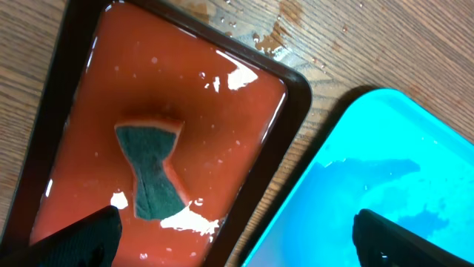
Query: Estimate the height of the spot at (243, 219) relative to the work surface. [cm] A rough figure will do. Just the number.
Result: 3
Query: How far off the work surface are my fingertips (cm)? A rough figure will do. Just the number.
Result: 14
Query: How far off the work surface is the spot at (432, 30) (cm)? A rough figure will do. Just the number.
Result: 0
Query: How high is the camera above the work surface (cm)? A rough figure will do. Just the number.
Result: 22
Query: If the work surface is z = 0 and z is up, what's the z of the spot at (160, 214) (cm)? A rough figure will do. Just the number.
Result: 3
